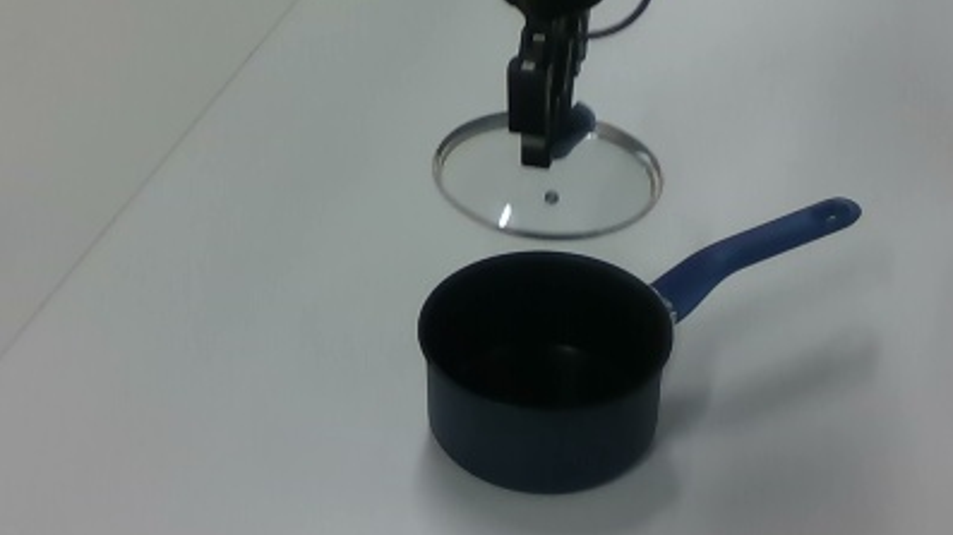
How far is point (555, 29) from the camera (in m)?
0.98
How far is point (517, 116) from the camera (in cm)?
99.4
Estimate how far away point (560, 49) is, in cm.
99.7
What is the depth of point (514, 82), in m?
0.97
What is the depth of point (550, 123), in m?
1.01
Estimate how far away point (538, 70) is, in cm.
96.0
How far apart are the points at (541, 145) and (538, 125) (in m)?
0.03
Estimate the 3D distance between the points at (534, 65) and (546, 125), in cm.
4.9
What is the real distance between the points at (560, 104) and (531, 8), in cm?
12.4
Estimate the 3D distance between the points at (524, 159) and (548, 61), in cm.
8.0
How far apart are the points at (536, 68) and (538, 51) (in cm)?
1.8
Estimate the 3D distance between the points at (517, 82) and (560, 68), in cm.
4.6
